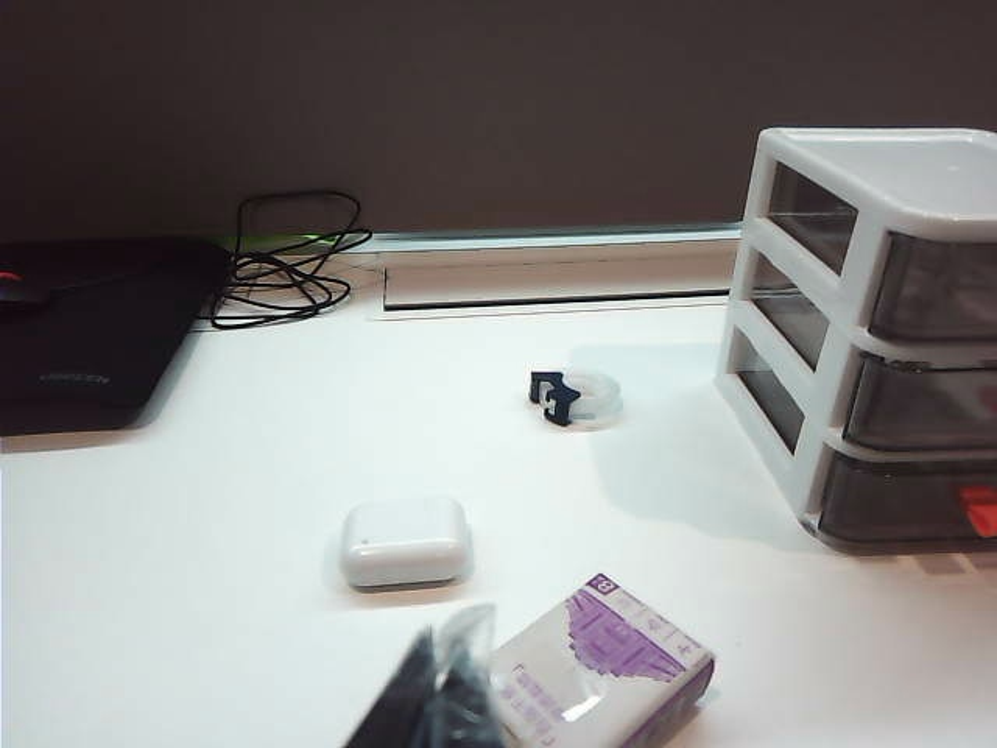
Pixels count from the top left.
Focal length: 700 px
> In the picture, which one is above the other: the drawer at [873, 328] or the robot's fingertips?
the drawer at [873, 328]
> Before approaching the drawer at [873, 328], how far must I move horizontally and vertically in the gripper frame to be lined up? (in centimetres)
15.1 right, 4.1 down
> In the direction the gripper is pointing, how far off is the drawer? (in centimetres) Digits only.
19.3
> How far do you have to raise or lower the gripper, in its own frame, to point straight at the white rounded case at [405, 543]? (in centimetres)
12.8 down
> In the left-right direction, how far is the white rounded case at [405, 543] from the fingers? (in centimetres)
3.7 left
